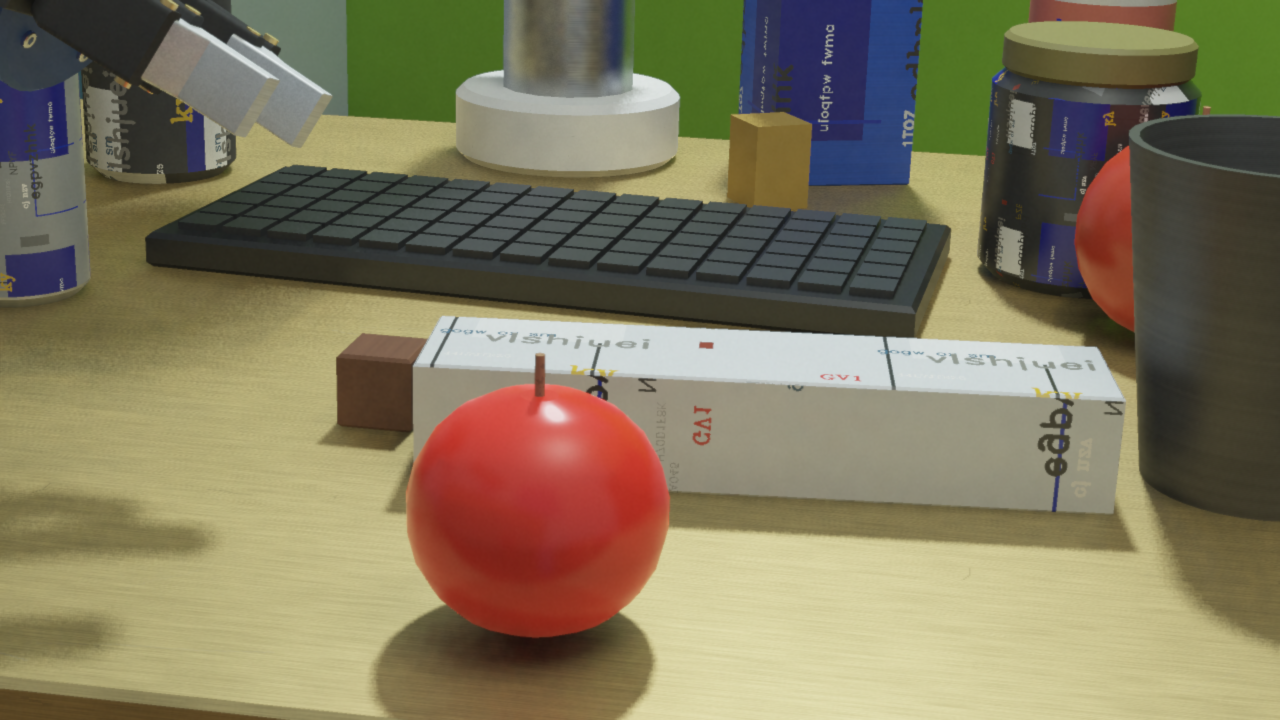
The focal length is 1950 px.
Q1. depth from camera for the box at (816, 409)
A1. 54.6 cm

Q2. Estimate depth: the jar at (1068, 135).
A2. 73.9 cm

Q3. How far back from the lens is the block at (769, 160)?
A3. 87.7 cm

Q4. I need to know which is nearer the camera, pixel (180, 38) or pixel (35, 297).
A4. pixel (180, 38)

Q5. Not the pixel distance, the real one: how far is the box at (816, 409) from pixel (35, 297)?
A5. 31.5 cm

Q6. Distance from camera to pixel (1260, 459): does it exceed 85 cm? Yes or no?
A6. no

